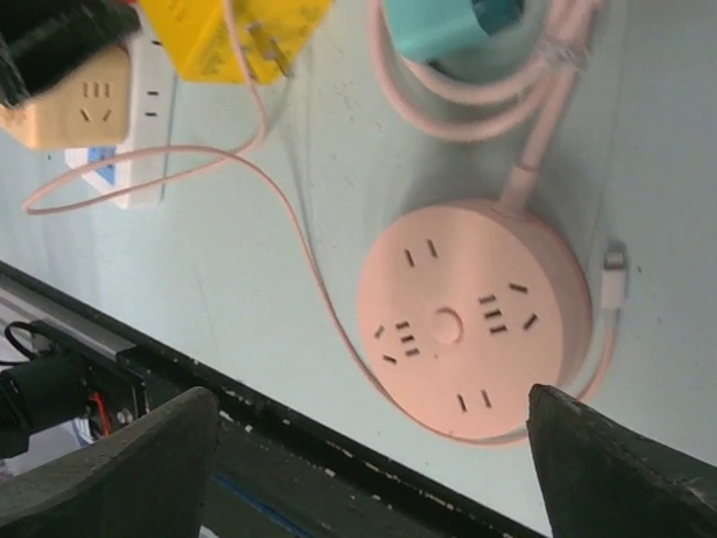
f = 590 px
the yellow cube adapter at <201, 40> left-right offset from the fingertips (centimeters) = left by 7
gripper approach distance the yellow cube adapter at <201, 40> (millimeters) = 174
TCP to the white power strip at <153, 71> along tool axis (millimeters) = 252
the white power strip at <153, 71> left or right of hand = left
